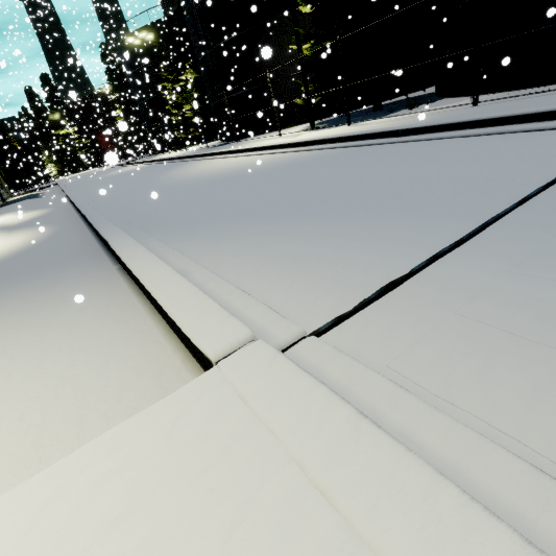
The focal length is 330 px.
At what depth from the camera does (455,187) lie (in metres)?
4.71

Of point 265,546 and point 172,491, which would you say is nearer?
point 265,546

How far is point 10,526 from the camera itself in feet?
4.45

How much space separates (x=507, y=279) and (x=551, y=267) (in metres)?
0.33

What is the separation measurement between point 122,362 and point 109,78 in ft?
180

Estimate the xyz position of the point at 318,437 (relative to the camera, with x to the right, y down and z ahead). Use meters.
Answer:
(0.17, 0.68, 1.41)

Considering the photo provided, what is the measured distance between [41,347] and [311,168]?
701cm

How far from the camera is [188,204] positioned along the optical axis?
8.25m

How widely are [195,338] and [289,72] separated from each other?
919 inches

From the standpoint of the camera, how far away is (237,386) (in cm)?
182

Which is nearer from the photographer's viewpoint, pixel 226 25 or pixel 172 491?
pixel 172 491

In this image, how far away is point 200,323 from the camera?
2.46 meters

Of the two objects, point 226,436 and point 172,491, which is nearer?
point 172,491

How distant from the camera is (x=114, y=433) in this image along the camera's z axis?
1710 millimetres

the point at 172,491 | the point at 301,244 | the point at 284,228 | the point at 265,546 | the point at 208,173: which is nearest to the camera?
the point at 265,546

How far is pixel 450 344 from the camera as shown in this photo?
7.02 feet

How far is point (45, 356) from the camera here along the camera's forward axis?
140 inches

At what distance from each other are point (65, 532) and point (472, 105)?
13086 mm

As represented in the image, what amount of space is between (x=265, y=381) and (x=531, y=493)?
115cm

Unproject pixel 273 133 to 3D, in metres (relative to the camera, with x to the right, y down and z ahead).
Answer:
(-0.34, -9.68, 22.52)

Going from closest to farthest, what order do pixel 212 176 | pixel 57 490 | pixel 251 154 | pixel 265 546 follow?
pixel 265 546 < pixel 57 490 < pixel 212 176 < pixel 251 154

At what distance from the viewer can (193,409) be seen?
5.73 feet

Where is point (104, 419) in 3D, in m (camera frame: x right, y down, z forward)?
(-1.34, 1.10, 2.49)
